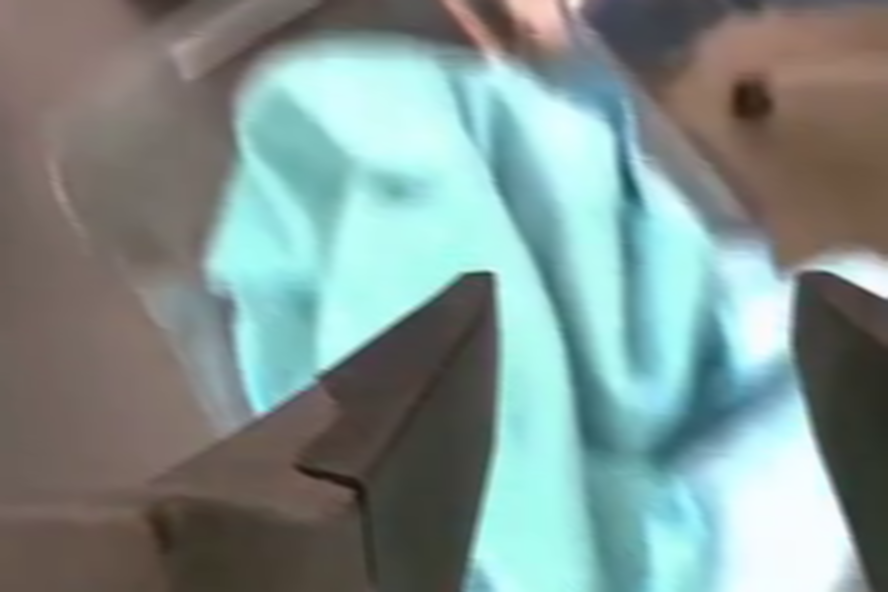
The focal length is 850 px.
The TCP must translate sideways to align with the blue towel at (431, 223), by 4.9 centimeters left.
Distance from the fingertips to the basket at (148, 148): 31.7 centimeters.
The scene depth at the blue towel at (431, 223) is 23.2 centimeters.
